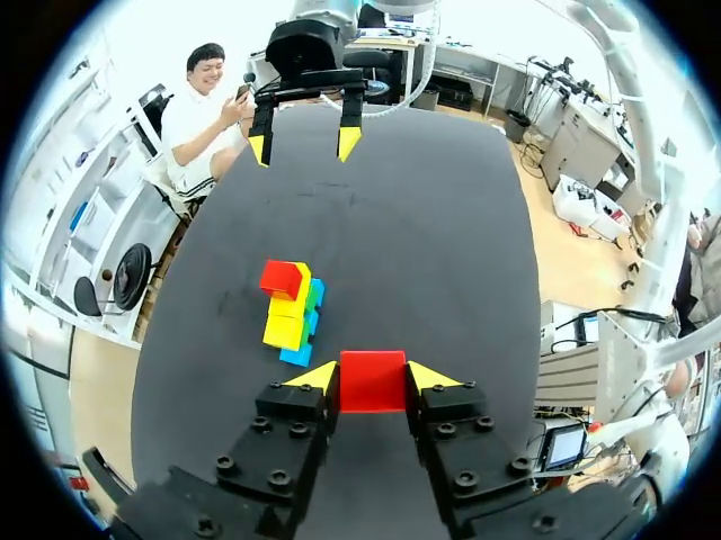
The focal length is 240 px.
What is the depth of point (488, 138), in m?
0.50
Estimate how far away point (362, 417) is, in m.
0.26
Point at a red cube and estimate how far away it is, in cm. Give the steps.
Position in the image: (282, 278)
Opposite edges: (277, 297), (284, 261)
Size in the image = sqrt((284 - 277)^2 + (297 - 261)^2) = 37 px
True size ≈ 3.5 cm
Depth = focal length * true size / size in the image = 240 * 3.5 / 37 = 22.7 cm
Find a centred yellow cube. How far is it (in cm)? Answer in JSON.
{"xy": [284, 331], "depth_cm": 21.8}
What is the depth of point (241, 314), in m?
0.32
